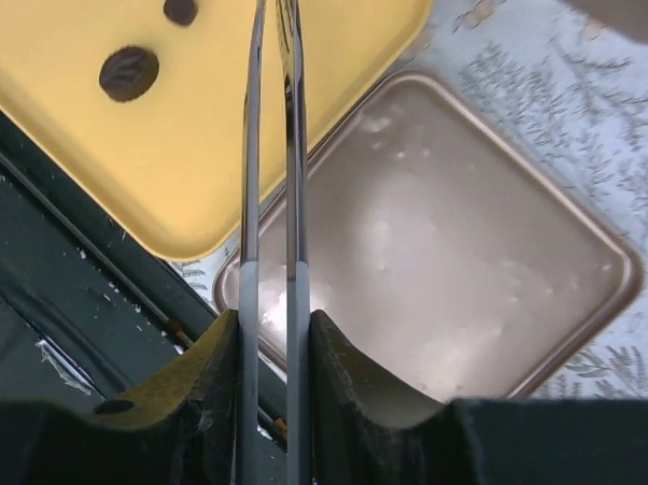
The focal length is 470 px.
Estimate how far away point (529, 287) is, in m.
0.269
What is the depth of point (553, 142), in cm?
25.9
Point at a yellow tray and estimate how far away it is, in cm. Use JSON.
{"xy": [146, 151], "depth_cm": 28.1}
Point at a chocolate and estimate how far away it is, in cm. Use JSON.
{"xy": [128, 74], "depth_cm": 26.2}
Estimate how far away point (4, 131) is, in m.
0.299
